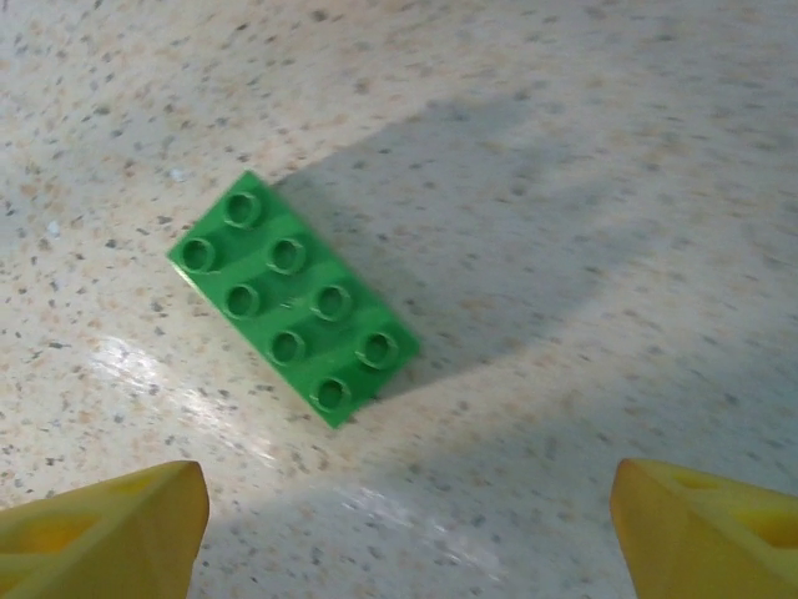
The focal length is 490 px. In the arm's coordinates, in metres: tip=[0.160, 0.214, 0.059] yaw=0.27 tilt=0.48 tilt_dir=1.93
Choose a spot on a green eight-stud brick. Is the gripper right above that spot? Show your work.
Green eight-stud brick: pixel (293, 300)
Where the gripper would land: (415, 427)
Gap right in the picture ~ -0.029 m
Gap up in the picture ~ 0.037 m
Picture right, in the arm's axes = (cos(yaw), sin(yaw)) = (cos(0.27), sin(0.27)) = (0.964, 0.267)
Picture up, in the arm's axes = (-sin(yaw), cos(yaw)) = (-0.267, 0.964)
Move = gap right * picture right + gap up * picture up = -0.029 * (0.964, 0.267) + 0.037 * (-0.267, 0.964) = (-0.038, 0.028) m
Target = tip + move = (0.160, 0.214) + (-0.038, 0.028) = (0.122, 0.242) m
Distance to move = sqrt((-0.038)**2 + 0.028**2) = 0.047 m
Lined up (within 0.02 m)? 0.047 >= 0.02, so no
